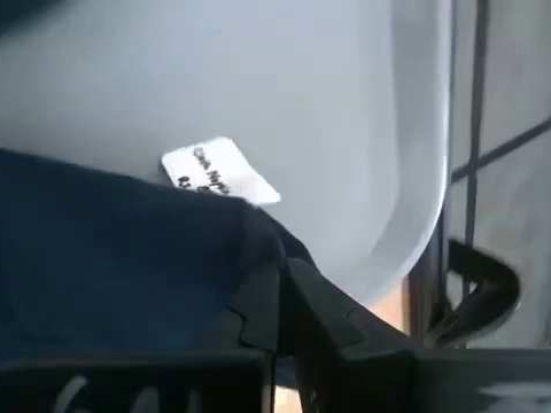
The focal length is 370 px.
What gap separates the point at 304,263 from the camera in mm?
102

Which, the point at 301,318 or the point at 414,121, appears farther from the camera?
the point at 414,121

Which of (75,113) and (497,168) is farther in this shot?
(497,168)

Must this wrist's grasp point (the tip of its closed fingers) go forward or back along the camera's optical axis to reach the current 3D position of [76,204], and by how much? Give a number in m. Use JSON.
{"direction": "forward", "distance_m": 0.026}

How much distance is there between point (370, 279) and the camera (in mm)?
248

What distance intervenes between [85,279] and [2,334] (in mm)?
42

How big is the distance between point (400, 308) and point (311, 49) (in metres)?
0.218

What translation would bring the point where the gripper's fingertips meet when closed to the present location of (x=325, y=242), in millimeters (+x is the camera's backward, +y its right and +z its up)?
(-127, 30, -3)

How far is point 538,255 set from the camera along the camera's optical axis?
2708 mm

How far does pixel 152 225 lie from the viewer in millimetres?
136

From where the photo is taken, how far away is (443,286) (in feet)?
1.025

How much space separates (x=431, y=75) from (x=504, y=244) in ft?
8.344

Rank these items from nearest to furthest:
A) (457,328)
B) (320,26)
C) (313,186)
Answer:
(320,26) < (313,186) < (457,328)

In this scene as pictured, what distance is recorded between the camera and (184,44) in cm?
15.1

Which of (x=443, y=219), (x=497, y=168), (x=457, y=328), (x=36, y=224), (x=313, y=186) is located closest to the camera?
(x=36, y=224)

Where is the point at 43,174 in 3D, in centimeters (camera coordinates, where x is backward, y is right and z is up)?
(-13.2, -8.7, 1.2)

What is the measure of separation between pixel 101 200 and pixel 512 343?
359.1 centimetres

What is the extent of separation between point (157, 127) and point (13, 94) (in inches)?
2.13

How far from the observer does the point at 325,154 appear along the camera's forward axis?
0.213 meters

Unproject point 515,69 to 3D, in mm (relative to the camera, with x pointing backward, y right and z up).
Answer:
(-1840, 1119, 642)

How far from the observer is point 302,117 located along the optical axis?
7.74 inches

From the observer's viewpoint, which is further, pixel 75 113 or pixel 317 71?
pixel 317 71

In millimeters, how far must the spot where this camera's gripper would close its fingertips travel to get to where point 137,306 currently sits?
68

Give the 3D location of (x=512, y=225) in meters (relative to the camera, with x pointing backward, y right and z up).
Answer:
(-2.347, 1.411, -0.114)

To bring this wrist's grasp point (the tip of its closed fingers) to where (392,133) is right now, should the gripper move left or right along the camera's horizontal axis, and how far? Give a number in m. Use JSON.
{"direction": "right", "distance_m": 0.070}

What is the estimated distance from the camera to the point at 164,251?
5.41 inches
